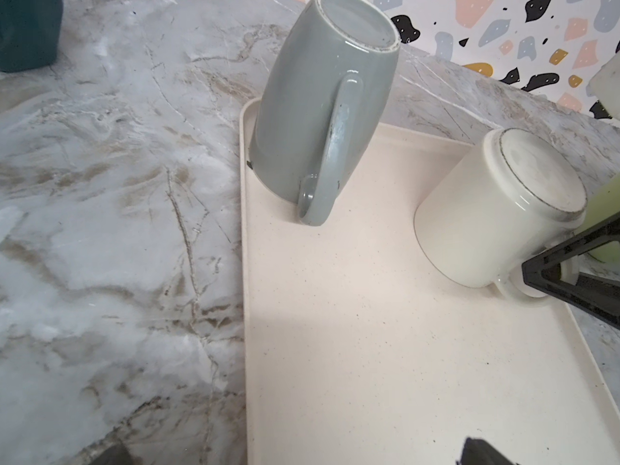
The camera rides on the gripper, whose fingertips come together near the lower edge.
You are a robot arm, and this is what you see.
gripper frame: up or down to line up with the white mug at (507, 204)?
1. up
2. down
1.
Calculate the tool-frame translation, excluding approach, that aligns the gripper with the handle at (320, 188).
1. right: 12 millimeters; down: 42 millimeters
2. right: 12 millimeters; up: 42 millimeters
2.
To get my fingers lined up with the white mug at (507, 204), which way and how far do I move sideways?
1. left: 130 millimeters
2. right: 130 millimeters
2.
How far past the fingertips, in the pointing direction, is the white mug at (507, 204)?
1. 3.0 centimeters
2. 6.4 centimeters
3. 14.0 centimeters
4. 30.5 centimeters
3.
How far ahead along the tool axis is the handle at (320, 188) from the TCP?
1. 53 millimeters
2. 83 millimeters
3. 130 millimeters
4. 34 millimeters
3.
